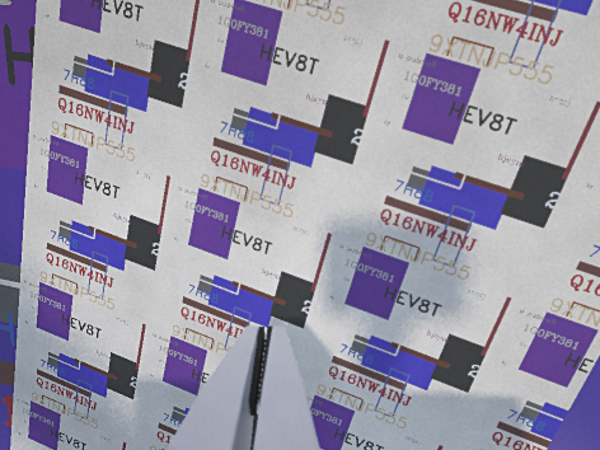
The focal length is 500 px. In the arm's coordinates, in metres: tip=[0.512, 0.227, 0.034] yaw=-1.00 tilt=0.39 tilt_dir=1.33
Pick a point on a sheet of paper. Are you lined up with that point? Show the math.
Sheet of paper: at (351, 202)
Going straight down, the gripper lands at: (296, 299)
Offset right in the image ≈ 0.019 m
Offset up in the image ≈ 0.035 m
Image right, in the arm's axes = (cos(yaw), sin(yaw)) = (cos(-1.00), sin(-1.00)) = (0.540, -0.841)
Image up, in the arm's axes = (-sin(yaw), cos(yaw)) = (0.841, 0.540)
Move = offset right × image right + offset up × image up = 0.019 × (0.540, -0.841) + 0.035 × (0.841, 0.540) = (0.040, 0.003) m
Target = tip + move = (0.512, 0.227) + (0.040, 0.003) = (0.552, 0.230) m
Length of the move = √(0.040² + 0.003²) = 0.040 m
Lined up (within 0.02 m)? 0.040 ≥ 0.02, so no
